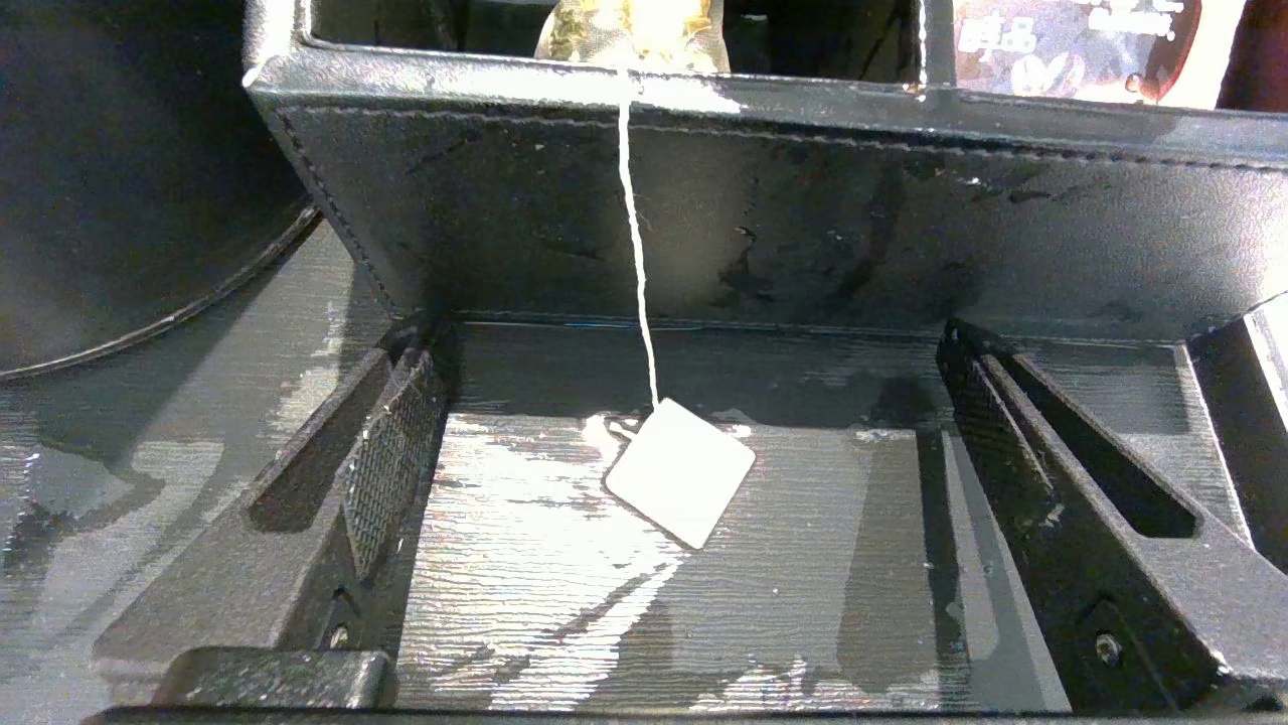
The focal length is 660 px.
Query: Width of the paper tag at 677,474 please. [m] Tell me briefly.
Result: In reality, the paper tag at 677,474 is 0.021m wide.
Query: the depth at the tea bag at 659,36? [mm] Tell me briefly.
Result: In camera coordinates, the tea bag at 659,36 has a depth of 107mm.
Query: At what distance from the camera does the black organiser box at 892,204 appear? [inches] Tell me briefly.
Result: From the lens, the black organiser box at 892,204 is about 3.7in away.
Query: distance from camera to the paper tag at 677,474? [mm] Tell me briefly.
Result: The distance between the lens and the paper tag at 677,474 is 121mm.
